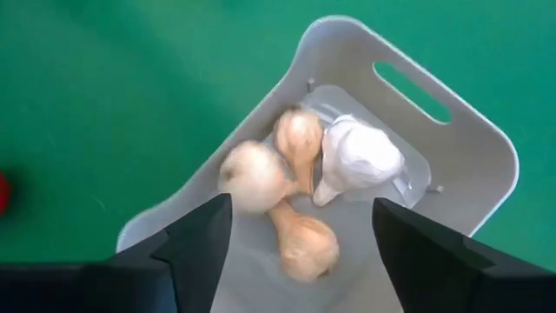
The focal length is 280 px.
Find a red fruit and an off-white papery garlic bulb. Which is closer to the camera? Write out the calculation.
Red fruit: at (4, 185), depth ≈ 24.5 cm
Off-white papery garlic bulb: at (252, 179), depth ≈ 17.1 cm
Compare the depths: 17.1 < 24.5
Closer to the camera: off-white papery garlic bulb
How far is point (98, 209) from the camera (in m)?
0.25
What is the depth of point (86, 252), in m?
0.25
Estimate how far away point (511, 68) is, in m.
0.23
